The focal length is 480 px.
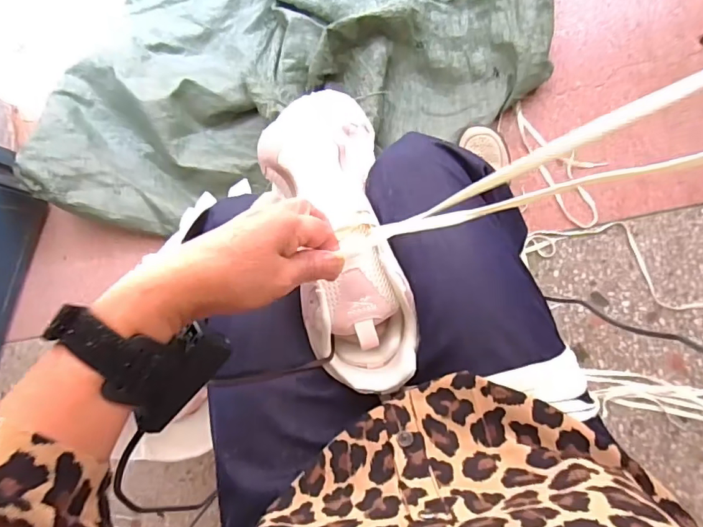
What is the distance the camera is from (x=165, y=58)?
3.109ft

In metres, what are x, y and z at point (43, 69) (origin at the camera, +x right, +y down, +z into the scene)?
(-1.058, -0.665, 1.663)

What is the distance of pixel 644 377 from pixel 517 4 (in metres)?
0.674

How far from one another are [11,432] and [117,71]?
2.844ft

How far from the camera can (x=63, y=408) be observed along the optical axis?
0.747 feet

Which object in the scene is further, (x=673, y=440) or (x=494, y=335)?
(x=673, y=440)

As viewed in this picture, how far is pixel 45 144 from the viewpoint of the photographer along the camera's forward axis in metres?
0.879

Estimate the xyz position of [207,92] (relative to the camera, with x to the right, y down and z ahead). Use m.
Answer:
(-0.270, -0.320, 0.907)

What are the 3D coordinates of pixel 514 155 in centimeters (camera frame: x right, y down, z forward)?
(29.9, -19.7, 89.0)

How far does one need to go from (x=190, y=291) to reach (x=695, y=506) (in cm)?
93.8

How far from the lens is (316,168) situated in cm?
42.3

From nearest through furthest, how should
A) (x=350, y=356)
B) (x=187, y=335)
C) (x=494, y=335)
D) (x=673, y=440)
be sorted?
1. (x=187, y=335)
2. (x=494, y=335)
3. (x=350, y=356)
4. (x=673, y=440)

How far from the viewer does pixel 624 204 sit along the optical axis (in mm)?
860

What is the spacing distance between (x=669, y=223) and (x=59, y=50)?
75.25 inches

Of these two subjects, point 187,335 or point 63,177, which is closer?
point 187,335

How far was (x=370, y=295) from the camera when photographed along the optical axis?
1.308 ft

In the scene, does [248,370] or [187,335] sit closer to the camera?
[187,335]

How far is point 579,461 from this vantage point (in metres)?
0.313

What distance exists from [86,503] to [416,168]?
333mm

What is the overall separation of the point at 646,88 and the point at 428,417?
32.11 inches

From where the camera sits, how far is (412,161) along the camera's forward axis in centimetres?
43.1

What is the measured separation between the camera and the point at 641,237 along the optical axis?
2.782 ft

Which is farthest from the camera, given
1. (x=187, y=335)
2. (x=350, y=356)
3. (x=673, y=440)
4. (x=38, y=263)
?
(x=38, y=263)
